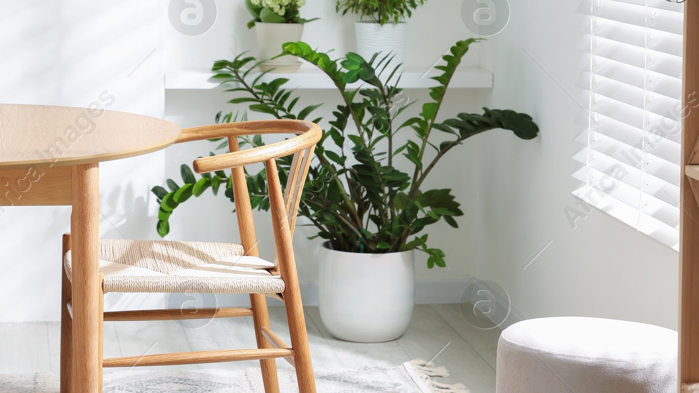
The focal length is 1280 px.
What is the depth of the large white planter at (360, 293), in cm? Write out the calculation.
Edge pixels: (366, 253), (366, 342)
Real size ≈ 27.4 cm
Apparent size = 342 − 253 = 89 px
Distance = focal length × real size ÷ apparent size = 1280 × 27.4 ÷ 89 = 394.1 cm
